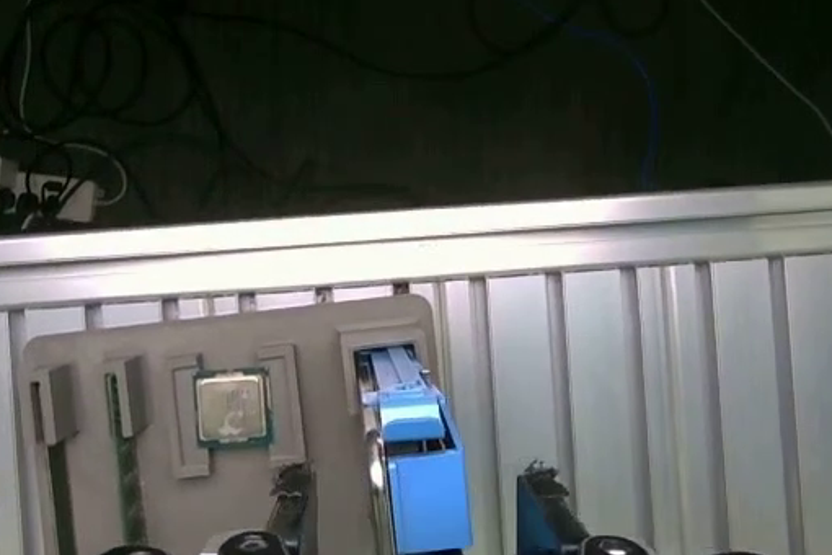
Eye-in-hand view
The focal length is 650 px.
Operator: If you trim the photo inward from its right edge, which gets cut off first, the disk or the small square chip seen at [232, 408]?
Robot: the disk
Operator: If the disk and the small square chip seen at [232, 408] got mixed up and traded places, where would the disk sit relative to the small square chip seen at [232, 408] afterward, left or right?
Robot: left
Operator: If you set aside whichever of the small square chip seen at [232, 408] and the disk is farther from the camera, is the disk what remains?
Robot: yes
Operator: Which fits the blank to make this true, closer to or farther from: 'the disk is ___ the camera than the small square chip seen at [232, 408]'?
Robot: closer to
